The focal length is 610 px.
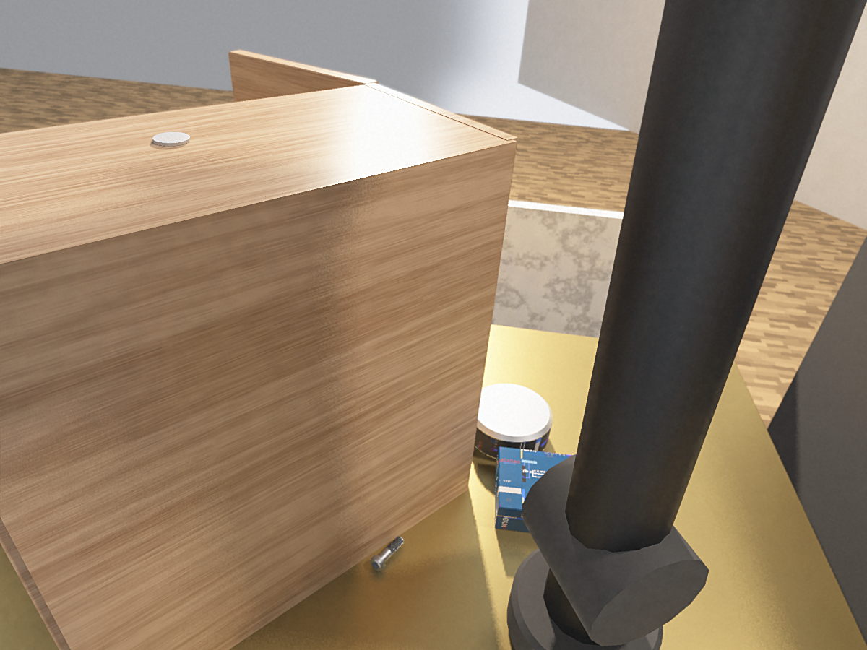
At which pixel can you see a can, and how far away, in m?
[512,419], 0.597 m

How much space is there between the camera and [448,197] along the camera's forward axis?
1.194 ft

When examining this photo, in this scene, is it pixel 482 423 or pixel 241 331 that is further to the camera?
pixel 482 423

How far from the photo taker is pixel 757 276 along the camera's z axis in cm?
25.3

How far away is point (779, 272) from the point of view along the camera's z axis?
284.9cm

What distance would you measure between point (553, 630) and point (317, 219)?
12.74 inches

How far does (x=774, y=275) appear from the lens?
9.258 ft

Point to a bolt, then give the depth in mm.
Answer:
(386, 554), 494 mm

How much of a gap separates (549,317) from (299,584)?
61.2cm

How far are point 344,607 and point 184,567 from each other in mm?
148

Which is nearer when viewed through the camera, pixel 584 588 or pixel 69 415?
pixel 69 415

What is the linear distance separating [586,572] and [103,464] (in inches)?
10.72

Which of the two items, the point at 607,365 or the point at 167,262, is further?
the point at 607,365

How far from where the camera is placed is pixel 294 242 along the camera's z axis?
1.002ft

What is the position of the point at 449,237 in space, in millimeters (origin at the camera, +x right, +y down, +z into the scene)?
(10, -55, 382)

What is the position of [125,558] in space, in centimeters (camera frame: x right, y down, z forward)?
(-16.7, 12.7, 33.0)

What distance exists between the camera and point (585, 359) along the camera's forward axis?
0.74m

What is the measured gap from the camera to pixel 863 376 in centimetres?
65.3

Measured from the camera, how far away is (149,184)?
0.29 m
